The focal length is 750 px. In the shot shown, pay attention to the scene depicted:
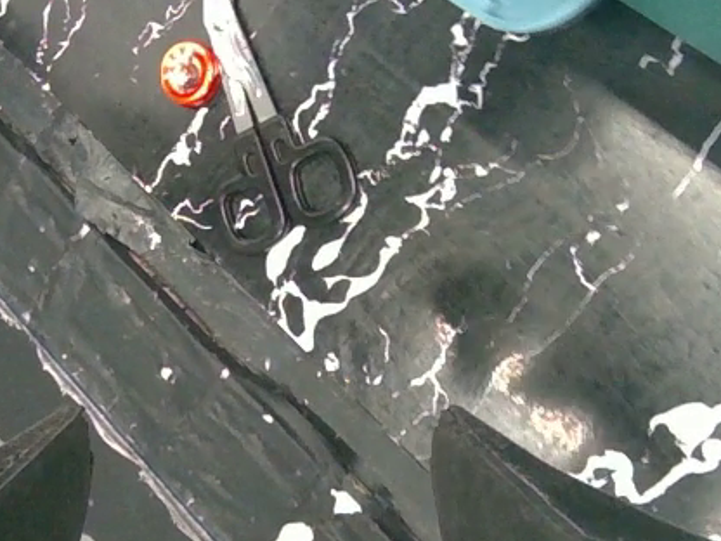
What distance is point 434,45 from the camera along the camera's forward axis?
282mm

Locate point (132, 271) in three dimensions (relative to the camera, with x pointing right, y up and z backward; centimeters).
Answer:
(-10.4, 0.0, -33.3)

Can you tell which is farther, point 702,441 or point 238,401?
point 238,401

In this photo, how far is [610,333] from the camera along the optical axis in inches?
10.45

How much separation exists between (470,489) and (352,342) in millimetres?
178

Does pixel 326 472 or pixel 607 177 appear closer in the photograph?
pixel 607 177

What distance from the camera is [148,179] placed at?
32.4cm

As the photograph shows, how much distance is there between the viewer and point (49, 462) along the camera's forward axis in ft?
0.372

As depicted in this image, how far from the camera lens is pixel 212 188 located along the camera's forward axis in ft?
1.030

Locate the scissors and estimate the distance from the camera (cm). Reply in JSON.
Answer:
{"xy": [276, 163], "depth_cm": 30.1}

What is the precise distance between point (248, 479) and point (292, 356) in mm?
58

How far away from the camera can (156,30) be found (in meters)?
0.320

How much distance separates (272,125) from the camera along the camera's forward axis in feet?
0.987

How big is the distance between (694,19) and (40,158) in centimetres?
28.1

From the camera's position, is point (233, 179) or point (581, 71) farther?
point (233, 179)

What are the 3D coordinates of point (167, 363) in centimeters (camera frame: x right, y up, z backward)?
(-8.7, -4.1, -32.8)

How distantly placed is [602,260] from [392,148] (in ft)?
0.277

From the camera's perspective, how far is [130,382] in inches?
13.17
